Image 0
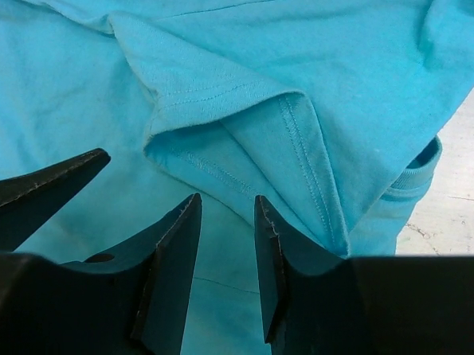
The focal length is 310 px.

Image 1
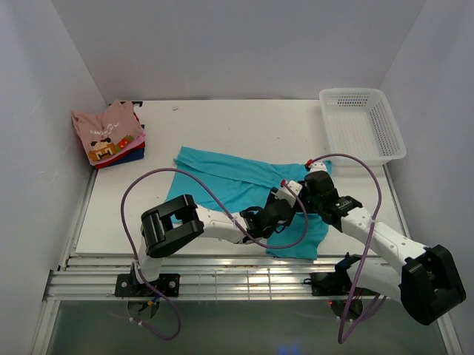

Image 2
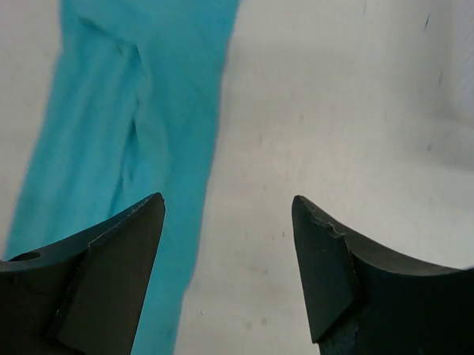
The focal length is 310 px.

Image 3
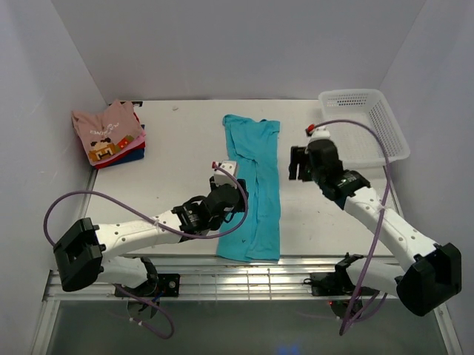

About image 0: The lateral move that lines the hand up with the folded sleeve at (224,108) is 0.002 m left.
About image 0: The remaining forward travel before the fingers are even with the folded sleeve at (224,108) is 0.047 m.
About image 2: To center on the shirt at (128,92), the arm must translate left.
